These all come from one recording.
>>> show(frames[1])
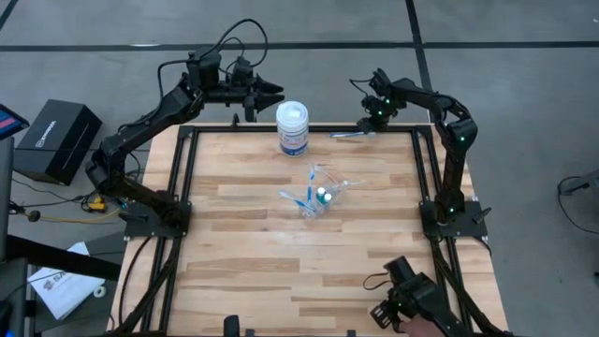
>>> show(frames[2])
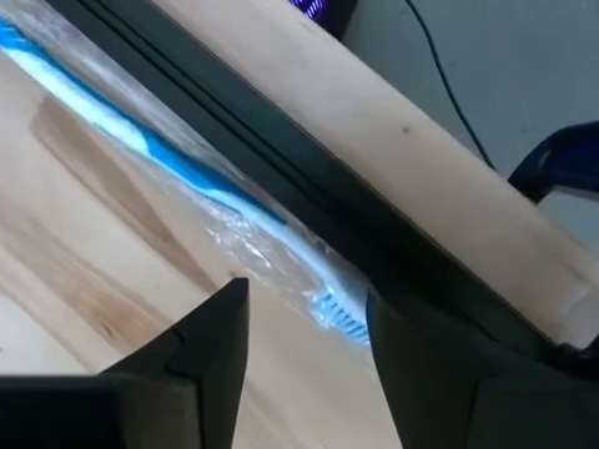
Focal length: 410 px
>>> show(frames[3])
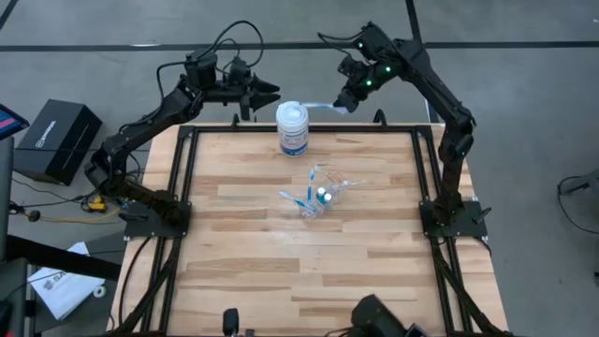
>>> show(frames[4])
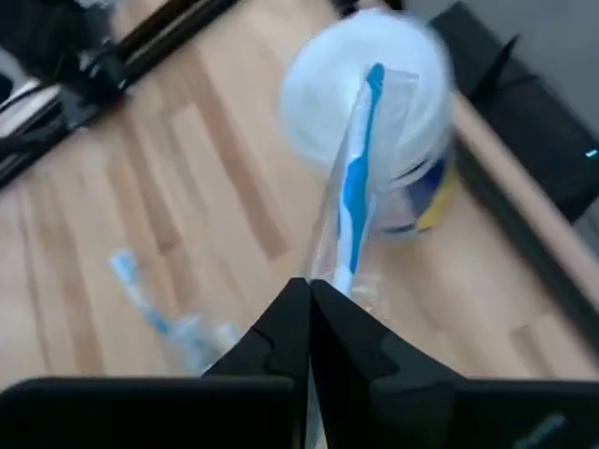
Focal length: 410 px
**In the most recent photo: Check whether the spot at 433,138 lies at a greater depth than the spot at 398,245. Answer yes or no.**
No

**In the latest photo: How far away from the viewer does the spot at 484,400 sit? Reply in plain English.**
3.6 cm from the camera.

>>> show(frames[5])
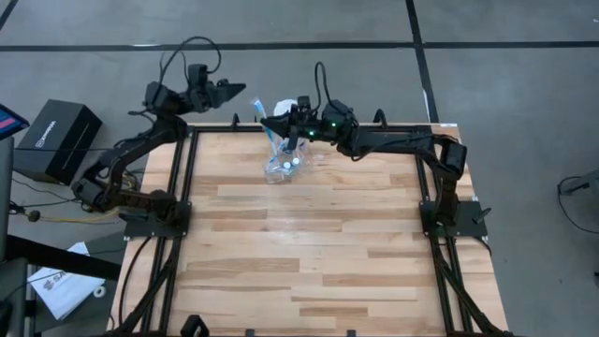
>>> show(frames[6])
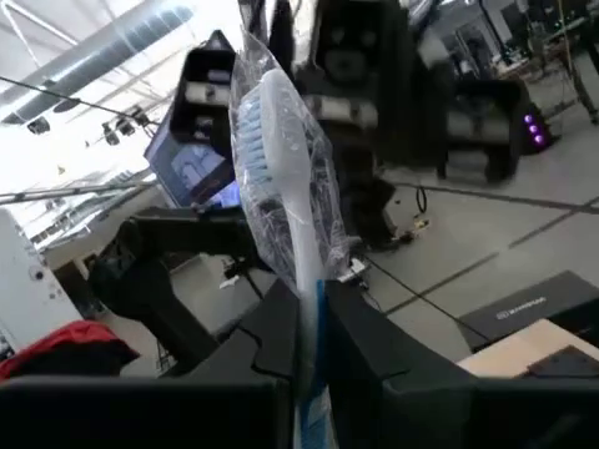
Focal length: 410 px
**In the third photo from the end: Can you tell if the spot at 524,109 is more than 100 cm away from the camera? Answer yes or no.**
No

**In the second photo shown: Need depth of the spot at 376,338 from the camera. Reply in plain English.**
About 9.7 cm.

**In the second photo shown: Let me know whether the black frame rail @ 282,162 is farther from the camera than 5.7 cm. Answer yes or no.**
Yes

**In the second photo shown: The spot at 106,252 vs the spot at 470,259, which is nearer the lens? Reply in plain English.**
The nearer one is the spot at 470,259.

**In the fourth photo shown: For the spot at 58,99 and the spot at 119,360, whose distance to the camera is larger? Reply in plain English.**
It would be the spot at 58,99.

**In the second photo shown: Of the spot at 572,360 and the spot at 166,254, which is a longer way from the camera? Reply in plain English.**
The spot at 166,254 is deeper.

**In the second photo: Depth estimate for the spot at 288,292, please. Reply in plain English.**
I'd estimate 14.0 cm.

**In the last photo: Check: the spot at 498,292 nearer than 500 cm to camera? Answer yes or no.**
Yes

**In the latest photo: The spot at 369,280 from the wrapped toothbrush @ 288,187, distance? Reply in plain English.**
My estimate is 354.4 cm.

